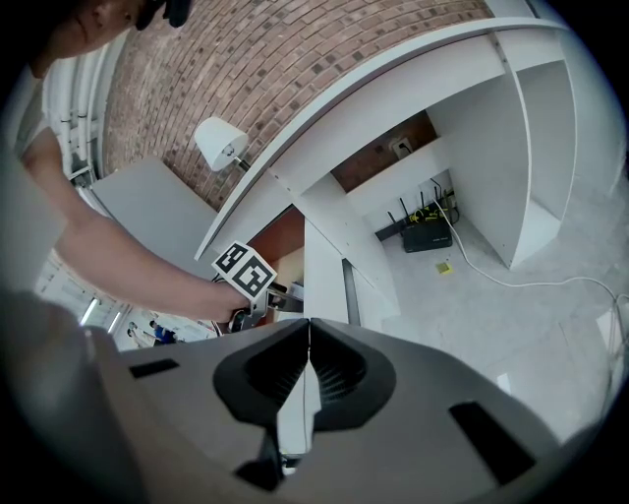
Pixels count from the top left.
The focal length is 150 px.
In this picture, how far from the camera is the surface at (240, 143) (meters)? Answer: Roughly 0.535 m
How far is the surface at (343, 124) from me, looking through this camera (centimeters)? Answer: Roughly 18.9 cm
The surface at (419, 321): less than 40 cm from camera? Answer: Nope
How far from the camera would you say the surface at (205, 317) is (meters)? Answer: Roughly 0.198 m
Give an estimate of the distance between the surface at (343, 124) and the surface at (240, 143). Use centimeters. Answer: Roughly 56.8 cm
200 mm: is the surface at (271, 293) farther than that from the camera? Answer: Yep
